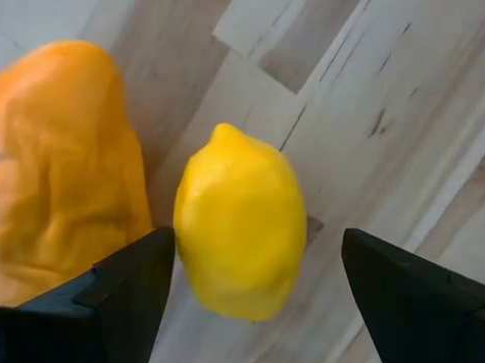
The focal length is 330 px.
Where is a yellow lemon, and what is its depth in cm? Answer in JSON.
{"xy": [240, 208], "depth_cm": 9.9}
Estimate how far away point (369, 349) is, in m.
0.159
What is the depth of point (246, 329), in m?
0.153
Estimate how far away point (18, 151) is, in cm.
8.9
